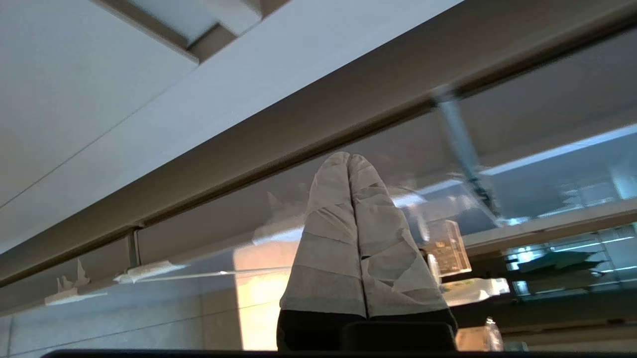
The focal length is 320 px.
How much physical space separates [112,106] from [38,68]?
0.160 ft

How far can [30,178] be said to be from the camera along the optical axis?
303 mm

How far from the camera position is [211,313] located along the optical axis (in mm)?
1355

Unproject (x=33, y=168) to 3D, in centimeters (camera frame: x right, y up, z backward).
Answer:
(-25.0, 0.9, -28.7)

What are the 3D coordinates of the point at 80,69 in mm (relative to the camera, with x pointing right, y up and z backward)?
(-141, 64, -193)

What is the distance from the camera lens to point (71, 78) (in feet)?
0.647

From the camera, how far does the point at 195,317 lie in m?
1.290

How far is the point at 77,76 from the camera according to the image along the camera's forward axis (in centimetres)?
19.7

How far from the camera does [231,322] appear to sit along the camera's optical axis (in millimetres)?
1422

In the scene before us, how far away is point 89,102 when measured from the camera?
221mm

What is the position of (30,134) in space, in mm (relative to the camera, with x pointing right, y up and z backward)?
(-210, 32, -239)

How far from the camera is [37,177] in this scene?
0.997 ft

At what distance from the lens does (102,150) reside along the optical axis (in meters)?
0.286
